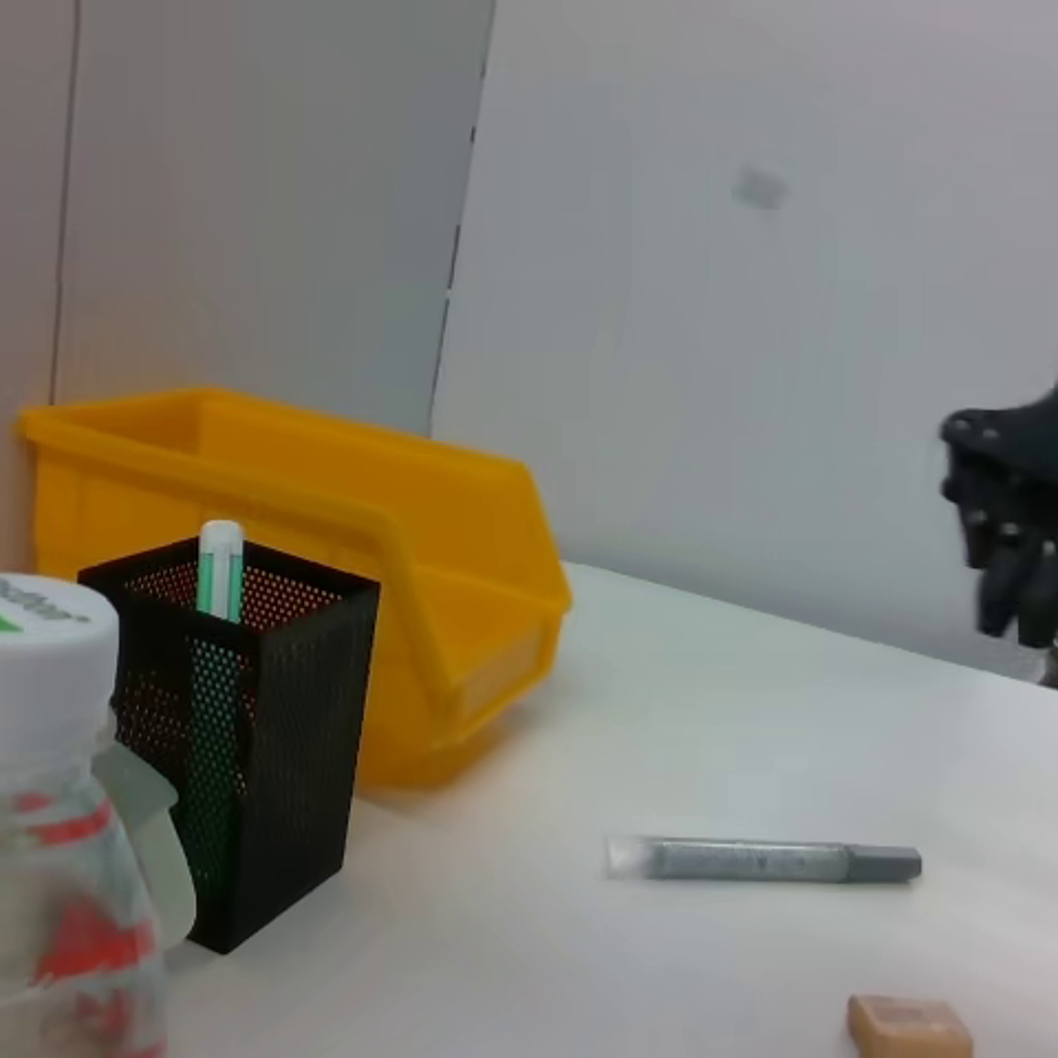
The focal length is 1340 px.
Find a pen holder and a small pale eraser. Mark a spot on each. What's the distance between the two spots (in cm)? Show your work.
Pen holder: at (245, 710), depth ≈ 40.0 cm
Small pale eraser: at (887, 1026), depth ≈ 41.7 cm
Gap across the image ≈ 21.9 cm
Depth gap = 41.7 - 40.0 = 1.7 cm
Distance = √(gap across the image² + depth gap²) = √(21.9² + 1.7²) = 22.0 cm
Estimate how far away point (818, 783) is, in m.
0.623
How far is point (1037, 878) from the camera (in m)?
0.562
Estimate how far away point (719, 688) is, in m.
0.726
